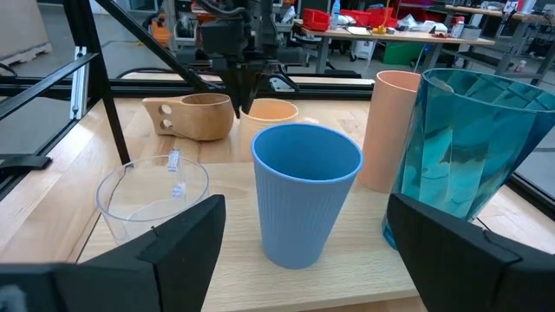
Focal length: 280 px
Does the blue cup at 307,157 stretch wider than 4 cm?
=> yes
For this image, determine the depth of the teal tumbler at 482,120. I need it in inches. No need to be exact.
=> 7 in
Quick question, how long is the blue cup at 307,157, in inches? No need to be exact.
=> 5 in
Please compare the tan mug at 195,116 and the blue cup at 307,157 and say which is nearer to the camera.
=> the blue cup
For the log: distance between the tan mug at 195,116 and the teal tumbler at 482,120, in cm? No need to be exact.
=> 39 cm
